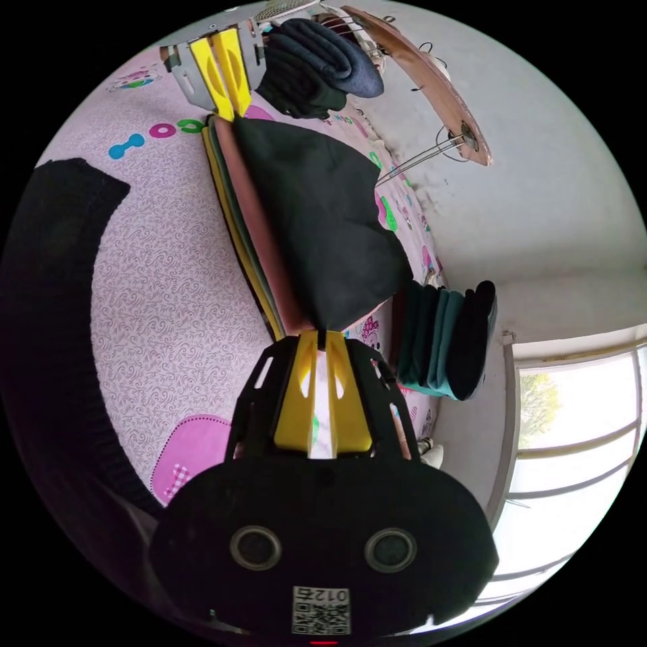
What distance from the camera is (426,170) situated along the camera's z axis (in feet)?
2.559

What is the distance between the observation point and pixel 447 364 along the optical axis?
13.73 inches

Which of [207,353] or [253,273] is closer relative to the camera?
[207,353]

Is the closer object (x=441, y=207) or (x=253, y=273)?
(x=253, y=273)

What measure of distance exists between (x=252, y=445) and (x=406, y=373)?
0.414 metres

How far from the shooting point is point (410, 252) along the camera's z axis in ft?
2.276

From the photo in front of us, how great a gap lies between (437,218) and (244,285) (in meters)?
1.331

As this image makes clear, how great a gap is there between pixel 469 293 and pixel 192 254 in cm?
52.8

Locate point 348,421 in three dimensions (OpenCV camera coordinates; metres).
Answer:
(0.009, 0.035, 0.066)

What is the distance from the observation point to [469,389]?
29.4 cm

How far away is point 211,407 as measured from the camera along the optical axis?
15.8 cm

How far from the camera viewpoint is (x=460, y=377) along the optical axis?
317 millimetres

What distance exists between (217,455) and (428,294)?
0.518m

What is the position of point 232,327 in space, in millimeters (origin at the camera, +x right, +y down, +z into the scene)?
(-97, -1, 185)

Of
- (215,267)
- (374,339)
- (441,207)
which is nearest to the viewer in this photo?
(215,267)

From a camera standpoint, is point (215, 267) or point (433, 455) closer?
point (215, 267)

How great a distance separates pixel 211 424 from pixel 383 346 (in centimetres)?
37.2

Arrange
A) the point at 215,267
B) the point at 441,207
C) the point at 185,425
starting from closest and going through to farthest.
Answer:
the point at 185,425 → the point at 215,267 → the point at 441,207

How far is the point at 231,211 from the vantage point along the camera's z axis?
0.179m

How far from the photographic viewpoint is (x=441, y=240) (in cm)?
110.3

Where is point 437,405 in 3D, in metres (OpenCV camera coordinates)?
(0.642, 0.439, 0.915)

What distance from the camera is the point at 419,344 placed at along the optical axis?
0.404 m

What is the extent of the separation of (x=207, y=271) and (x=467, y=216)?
1.390m
